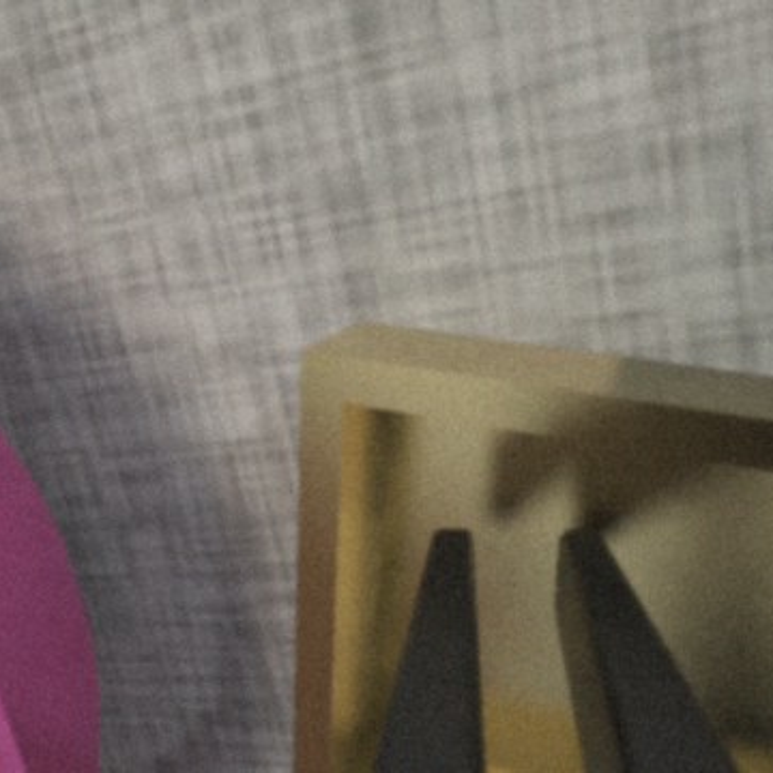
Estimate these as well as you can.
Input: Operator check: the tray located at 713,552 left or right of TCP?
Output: Pretty sure it's right.
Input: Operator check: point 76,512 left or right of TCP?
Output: Pretty sure it's left.
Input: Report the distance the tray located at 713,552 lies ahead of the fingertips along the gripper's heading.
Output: About 0.7 centimetres along the axis.
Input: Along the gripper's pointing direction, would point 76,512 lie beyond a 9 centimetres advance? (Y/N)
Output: N
